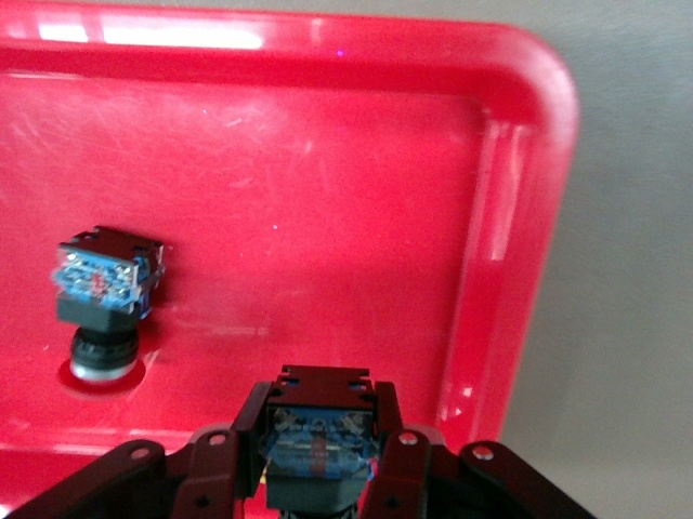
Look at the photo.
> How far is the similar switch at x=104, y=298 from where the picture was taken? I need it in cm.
18.3 centimetres
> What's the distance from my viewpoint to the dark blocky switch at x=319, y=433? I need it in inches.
5.1 inches
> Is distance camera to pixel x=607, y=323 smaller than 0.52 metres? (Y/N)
Y
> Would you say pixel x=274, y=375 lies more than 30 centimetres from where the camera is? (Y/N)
N
